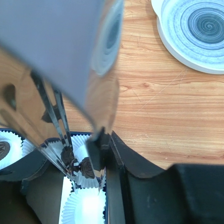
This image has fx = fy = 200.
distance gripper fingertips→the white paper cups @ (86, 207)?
Approx. 5.7 inches.
